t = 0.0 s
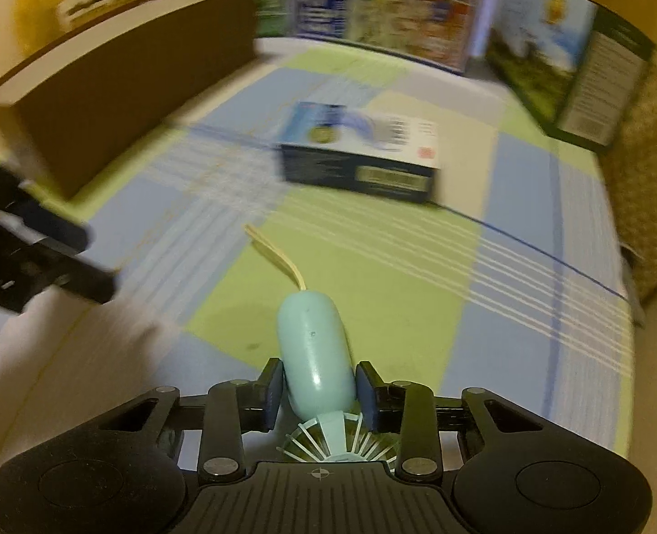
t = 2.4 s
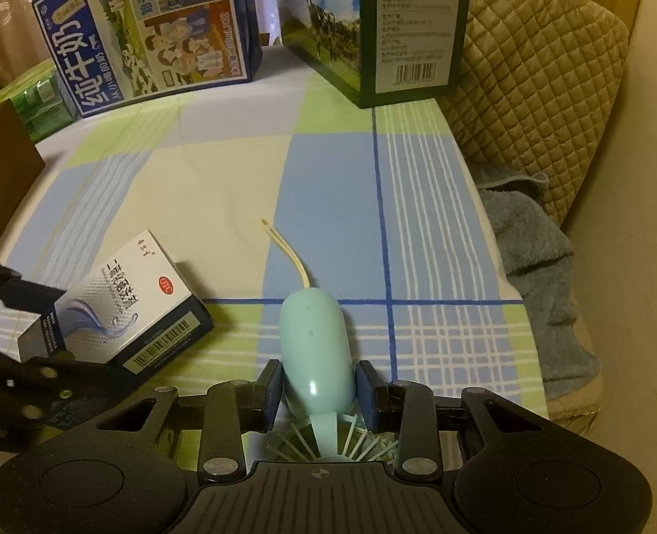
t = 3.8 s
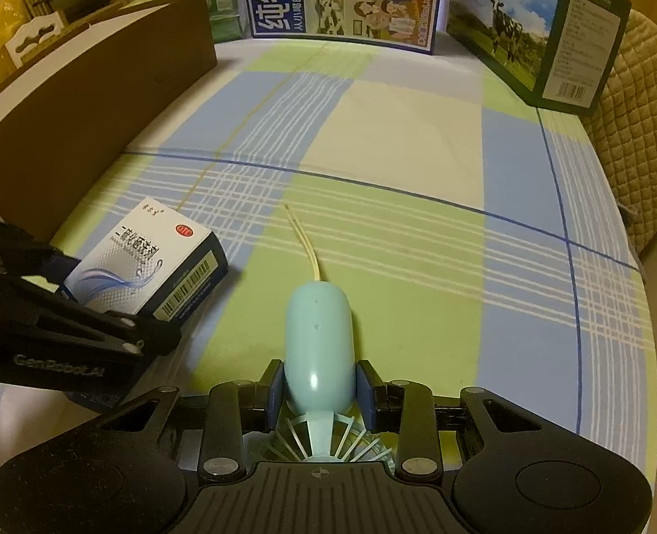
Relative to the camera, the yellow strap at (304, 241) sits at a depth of 0.220 m.
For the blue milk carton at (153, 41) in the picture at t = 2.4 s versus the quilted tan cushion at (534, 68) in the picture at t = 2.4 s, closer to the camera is the blue milk carton.
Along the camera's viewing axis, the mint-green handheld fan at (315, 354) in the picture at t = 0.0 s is 0.133 m out.
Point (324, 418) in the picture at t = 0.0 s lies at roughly 0.117 m from the camera.
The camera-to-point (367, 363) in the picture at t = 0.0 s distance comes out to 0.131 m.
